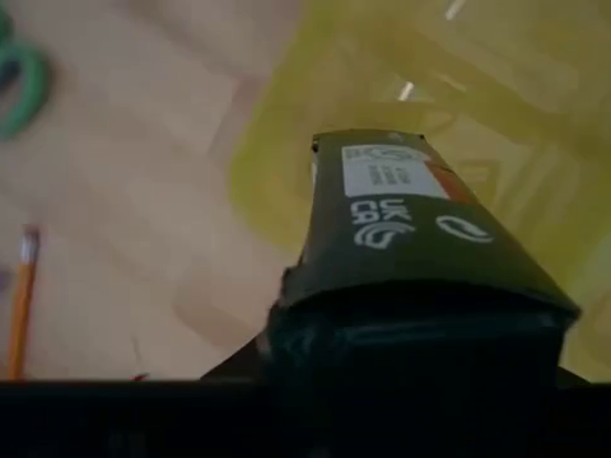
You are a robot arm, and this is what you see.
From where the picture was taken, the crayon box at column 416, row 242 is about 5.8 centimetres away.
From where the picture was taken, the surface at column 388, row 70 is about 19.1 centimetres away.
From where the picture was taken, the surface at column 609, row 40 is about 16.0 centimetres away.
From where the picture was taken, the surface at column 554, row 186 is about 17.6 centimetres away.
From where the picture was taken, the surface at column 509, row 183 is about 18.1 centimetres away.
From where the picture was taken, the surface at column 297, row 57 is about 20.3 centimetres away.
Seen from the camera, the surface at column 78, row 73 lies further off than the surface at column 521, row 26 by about 7.2 centimetres.
